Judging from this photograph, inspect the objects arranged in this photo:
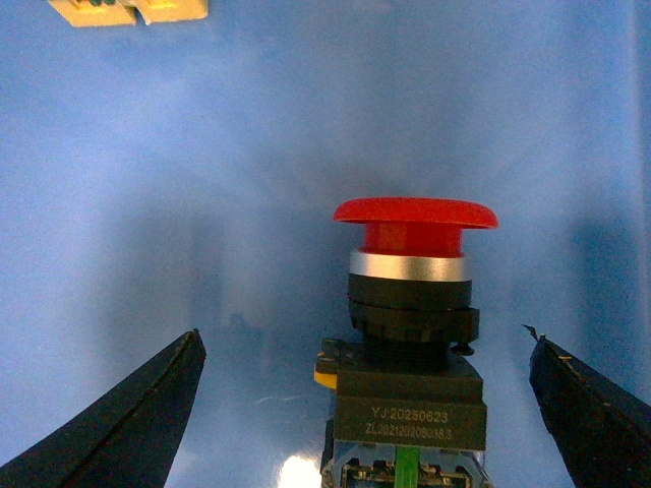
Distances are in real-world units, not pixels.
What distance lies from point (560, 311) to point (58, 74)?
0.559 ft

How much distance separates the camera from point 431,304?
85mm

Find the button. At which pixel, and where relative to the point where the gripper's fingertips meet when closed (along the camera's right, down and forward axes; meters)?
[412,346], offset (0.010, -0.001, -0.015)

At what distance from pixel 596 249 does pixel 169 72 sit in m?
0.140

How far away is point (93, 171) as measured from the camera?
0.413 ft

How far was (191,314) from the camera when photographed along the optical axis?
0.121 meters

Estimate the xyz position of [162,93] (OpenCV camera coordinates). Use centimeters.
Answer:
(-5.1, -4.9, 12.7)

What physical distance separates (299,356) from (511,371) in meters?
0.061

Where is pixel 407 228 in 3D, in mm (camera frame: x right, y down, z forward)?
(17, -5, 85)

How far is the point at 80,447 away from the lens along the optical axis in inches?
2.48

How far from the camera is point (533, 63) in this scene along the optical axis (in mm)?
122

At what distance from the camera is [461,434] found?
82 mm

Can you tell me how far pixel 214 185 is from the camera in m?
0.124

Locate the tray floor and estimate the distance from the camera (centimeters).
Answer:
(255, 154), 12.4 centimeters

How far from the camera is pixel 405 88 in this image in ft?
0.406

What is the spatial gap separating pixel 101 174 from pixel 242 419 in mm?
87
